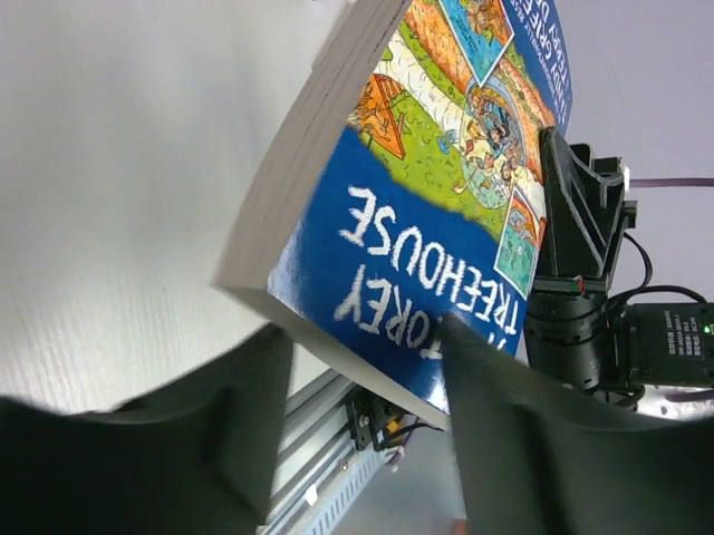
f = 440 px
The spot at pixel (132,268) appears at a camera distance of 26 cm.
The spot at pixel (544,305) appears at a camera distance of 27 cm.
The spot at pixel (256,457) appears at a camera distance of 10 cm.
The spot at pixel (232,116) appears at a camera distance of 35 cm.
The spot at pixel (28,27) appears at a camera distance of 22 cm.
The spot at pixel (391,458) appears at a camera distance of 57 cm.
